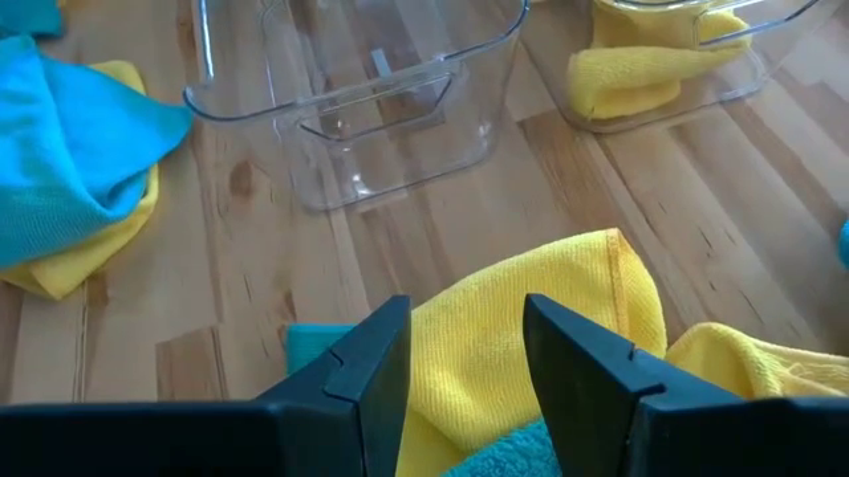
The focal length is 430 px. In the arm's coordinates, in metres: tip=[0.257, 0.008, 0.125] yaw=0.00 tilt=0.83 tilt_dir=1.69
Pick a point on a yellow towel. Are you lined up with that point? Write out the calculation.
Yellow towel: at (494, 334)
Where the gripper would land if lowered vertically: (481, 377)
Error right in the picture ~ 0.006 m
Error up in the picture ~ 0.018 m
Picture right, in the arm's axes = (cos(yaw), sin(yaw)) = (cos(0.00), sin(0.00)) = (1.000, 0.000)
Picture up, in the arm's axes = (-sin(yaw), cos(yaw)) = (0.000, 1.000)
Move = error right * picture right + error up * picture up = 0.006 * (1.000, 0.000) + 0.018 * (0.000, 1.000) = (0.006, 0.018) m
Goal = tip + move = (0.257, 0.008) + (0.006, 0.018) = (0.263, 0.026) m
Distance to move = sqrt(0.006**2 + 0.018**2) = 0.019 m
Lined up (within 0.02 m)? 0.019 < 0.02, so yes
